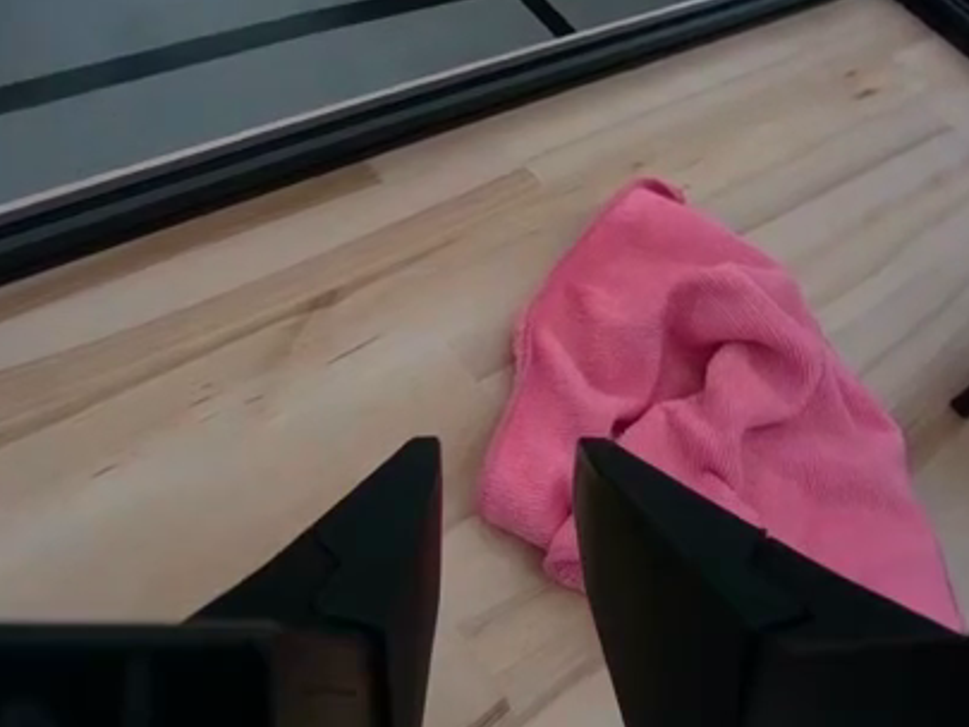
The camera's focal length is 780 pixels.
- forward TCP travel left to the pink cloth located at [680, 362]: 23.0 cm
- the pink cloth offset from gripper (L/R): 9.8 cm right
